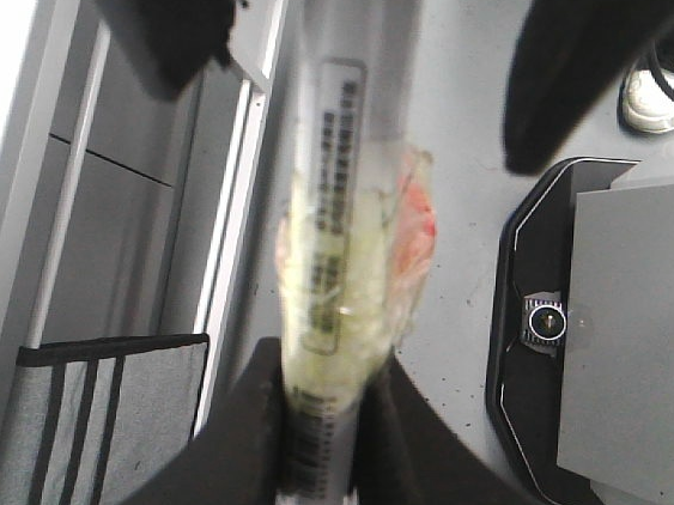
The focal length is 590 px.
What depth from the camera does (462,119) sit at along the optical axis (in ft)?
3.459

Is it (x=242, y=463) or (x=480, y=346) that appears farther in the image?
(x=480, y=346)

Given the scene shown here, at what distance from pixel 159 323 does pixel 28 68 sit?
842 millimetres

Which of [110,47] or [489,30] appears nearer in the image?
[110,47]

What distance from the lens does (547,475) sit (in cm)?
86.2

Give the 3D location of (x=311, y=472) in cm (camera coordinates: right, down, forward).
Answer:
(-0.4, 3.6, 9.9)

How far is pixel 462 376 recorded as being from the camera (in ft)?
3.298

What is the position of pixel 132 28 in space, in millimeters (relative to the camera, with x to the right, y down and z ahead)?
(-23, -25, 65)

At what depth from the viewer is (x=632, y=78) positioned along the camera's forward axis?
932 mm

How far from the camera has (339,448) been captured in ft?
0.326

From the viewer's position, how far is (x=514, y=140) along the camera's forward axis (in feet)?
0.213

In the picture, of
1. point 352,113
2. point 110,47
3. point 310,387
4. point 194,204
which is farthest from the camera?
point 194,204

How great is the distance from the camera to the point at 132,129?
2.862 feet

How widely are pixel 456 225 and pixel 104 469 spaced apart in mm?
712

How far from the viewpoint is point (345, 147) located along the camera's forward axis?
7.5 cm

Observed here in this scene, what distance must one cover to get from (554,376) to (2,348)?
71.5cm

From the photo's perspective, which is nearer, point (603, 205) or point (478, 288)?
point (603, 205)

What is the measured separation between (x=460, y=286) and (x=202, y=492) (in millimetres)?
979

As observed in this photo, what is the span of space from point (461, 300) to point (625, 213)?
14.84 inches

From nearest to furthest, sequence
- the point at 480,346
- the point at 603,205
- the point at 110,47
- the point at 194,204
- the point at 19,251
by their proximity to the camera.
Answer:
the point at 19,251, the point at 110,47, the point at 603,205, the point at 480,346, the point at 194,204

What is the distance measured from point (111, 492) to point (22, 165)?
30.8cm

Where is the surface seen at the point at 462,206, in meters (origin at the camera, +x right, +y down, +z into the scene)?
(0.220, -0.081, 1.037)

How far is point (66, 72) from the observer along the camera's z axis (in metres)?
0.368
